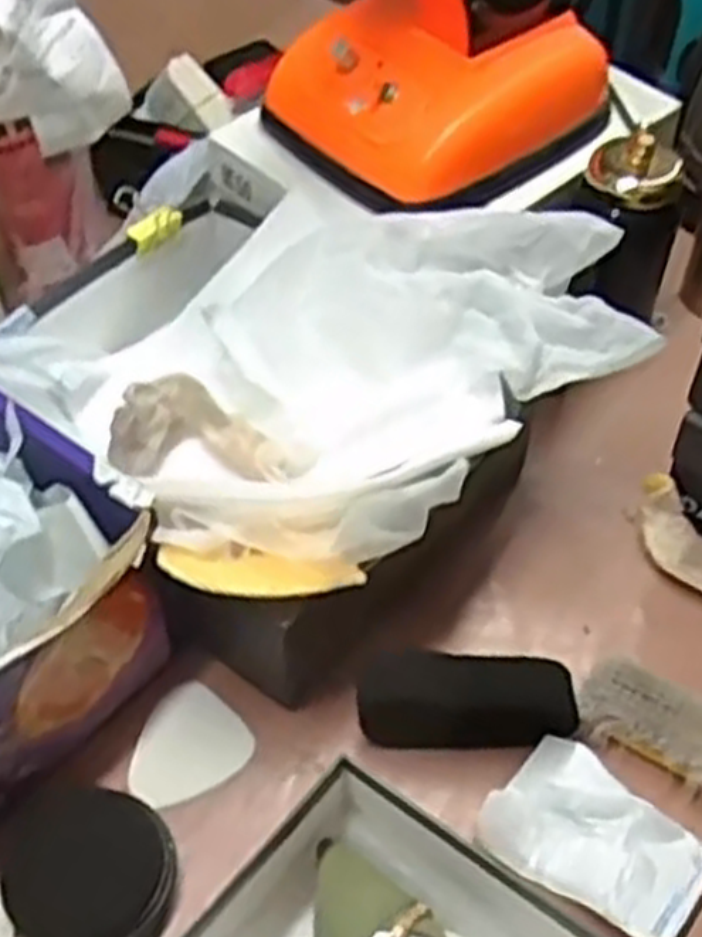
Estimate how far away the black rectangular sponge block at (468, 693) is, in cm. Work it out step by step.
Edges: (356, 699), (577, 704)
Real size: about 13.2 cm
Size in the image = sqrt((577 - 356)^2 + (704 - 699)^2) = 221 px
Focal length: about 1140 px
Depth = focal length * real size / size in the image = 1140 * 13.2 / 221 = 68.1 cm
